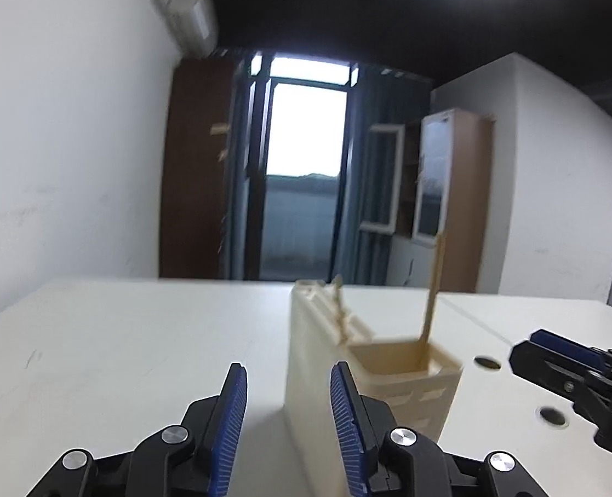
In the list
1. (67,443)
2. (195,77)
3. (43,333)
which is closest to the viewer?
(67,443)

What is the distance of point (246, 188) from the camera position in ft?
10.694

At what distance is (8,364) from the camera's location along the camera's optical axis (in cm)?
35.1

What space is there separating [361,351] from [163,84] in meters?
2.206

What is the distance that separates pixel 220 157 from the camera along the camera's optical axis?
7.048 ft

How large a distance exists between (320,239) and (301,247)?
0.214 m

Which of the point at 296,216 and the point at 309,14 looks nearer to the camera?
the point at 309,14

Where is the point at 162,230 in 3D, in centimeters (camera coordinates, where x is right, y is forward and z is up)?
(-97.5, 217.5, 14.6)

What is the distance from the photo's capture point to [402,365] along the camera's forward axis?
0.232 meters

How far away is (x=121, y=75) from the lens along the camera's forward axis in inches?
47.56

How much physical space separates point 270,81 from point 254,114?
1.316 ft

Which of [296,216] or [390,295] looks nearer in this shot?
[390,295]

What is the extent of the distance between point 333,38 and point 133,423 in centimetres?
326.4

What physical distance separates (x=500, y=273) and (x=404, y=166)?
1313mm

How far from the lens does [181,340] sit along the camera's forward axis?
1.778 feet

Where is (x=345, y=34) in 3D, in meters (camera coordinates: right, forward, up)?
(0.377, 2.611, 1.961)

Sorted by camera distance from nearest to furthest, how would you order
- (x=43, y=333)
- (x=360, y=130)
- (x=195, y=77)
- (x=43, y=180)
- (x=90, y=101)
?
(x=43, y=333) < (x=43, y=180) < (x=90, y=101) < (x=195, y=77) < (x=360, y=130)

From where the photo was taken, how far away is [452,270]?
2.340 metres

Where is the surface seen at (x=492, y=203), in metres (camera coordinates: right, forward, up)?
(1.401, 2.255, 0.376)

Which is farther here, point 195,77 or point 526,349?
point 195,77

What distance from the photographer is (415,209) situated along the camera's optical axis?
109.57 inches

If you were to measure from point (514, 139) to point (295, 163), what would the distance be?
207.3 cm

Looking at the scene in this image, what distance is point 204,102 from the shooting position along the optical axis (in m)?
2.070
